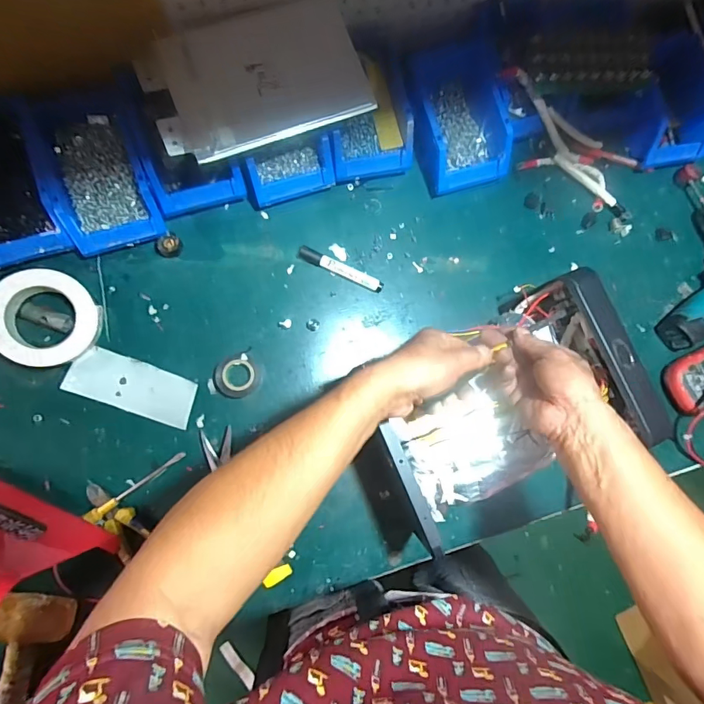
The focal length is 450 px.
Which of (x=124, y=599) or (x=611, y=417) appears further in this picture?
(x=611, y=417)

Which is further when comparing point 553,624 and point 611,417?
point 553,624

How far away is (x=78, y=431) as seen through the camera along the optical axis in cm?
58.8

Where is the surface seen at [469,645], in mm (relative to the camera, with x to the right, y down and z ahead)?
(85, 213, 325)

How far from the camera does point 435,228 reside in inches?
26.52

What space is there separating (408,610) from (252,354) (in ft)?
1.220

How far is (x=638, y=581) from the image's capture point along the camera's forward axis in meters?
0.342

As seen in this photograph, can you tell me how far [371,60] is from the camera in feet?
2.033

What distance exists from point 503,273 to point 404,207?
182 millimetres

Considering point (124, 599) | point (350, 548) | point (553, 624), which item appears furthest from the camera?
point (553, 624)

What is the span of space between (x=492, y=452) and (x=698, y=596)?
242 mm

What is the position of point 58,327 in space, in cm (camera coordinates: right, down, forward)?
(-39.6, -3.3, 60.3)

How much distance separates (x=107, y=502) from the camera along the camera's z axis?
0.562 meters

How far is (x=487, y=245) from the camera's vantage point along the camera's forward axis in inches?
26.92

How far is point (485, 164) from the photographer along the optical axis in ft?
2.141

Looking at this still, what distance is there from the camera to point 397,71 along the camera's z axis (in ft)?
2.021

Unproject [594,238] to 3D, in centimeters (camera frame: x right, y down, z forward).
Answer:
(37.6, -17.7, 69.5)

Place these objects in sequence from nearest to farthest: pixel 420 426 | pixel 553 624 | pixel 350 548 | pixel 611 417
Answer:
pixel 611 417 → pixel 420 426 → pixel 350 548 → pixel 553 624

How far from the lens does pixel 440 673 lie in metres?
0.294

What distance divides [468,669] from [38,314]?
0.628 metres

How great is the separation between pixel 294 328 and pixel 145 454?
26.1 cm

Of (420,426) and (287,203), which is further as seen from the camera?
(287,203)

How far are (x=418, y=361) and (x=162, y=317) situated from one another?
390 millimetres
